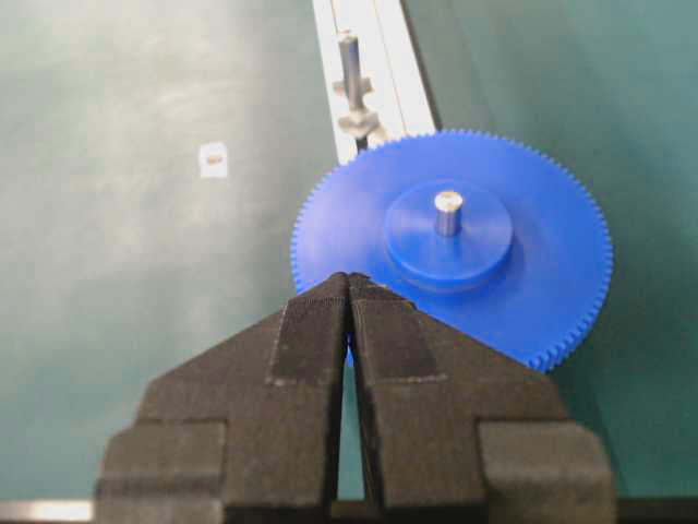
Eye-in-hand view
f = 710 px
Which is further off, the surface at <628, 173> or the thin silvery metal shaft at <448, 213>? surface at <628, 173>
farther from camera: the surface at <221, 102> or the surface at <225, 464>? surface at <221, 102>
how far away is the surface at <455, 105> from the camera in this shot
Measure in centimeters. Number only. 43.4
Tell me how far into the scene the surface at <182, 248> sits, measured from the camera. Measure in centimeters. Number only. 39.1
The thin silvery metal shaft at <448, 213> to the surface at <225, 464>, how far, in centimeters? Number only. 21.8
